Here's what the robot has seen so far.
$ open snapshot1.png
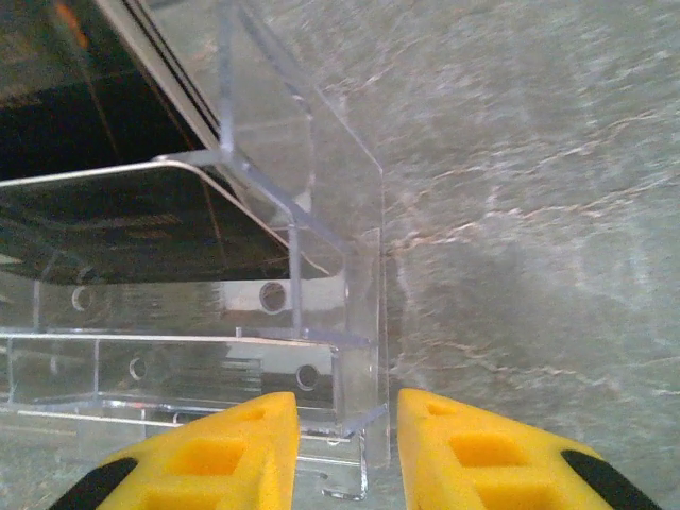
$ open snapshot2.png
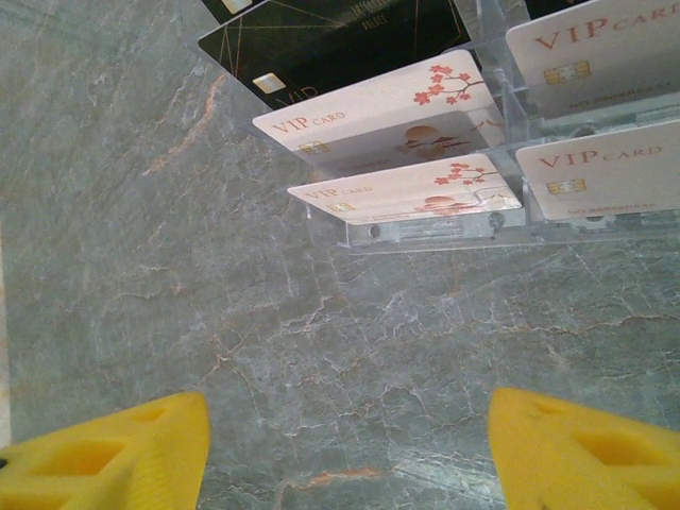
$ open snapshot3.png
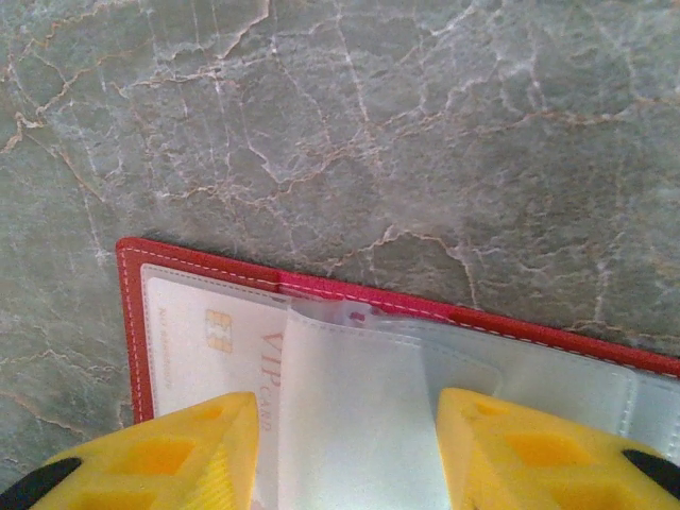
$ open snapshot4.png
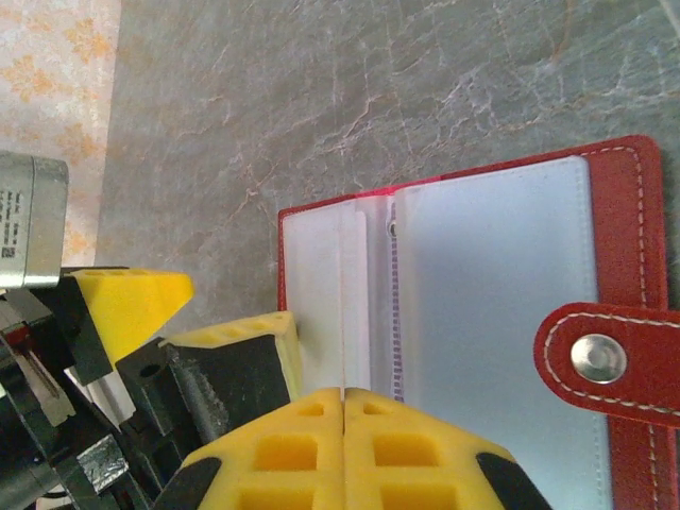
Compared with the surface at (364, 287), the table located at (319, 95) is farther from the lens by 4.3 centimetres.
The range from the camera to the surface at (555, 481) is 10.7 centimetres.
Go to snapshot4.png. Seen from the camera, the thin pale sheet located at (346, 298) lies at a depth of 16.6 centimetres.
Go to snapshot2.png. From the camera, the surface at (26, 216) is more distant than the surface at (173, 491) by 42.2 centimetres.
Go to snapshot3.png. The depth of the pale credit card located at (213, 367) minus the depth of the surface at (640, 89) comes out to 5.2 centimetres.
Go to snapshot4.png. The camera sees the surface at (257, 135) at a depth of 24.7 centimetres.
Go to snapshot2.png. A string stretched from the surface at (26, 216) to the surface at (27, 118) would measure 11.6 centimetres.
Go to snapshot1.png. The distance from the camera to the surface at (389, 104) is 14.5 centimetres.
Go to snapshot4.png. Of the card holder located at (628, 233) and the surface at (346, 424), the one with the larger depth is the card holder located at (628, 233).
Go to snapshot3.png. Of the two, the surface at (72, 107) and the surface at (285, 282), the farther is the surface at (72, 107).
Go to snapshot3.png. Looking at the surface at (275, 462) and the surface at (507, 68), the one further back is the surface at (275, 462).
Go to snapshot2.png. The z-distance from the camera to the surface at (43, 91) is 45.8 centimetres.
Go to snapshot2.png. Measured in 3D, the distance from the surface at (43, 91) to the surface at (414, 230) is 47.9 centimetres.
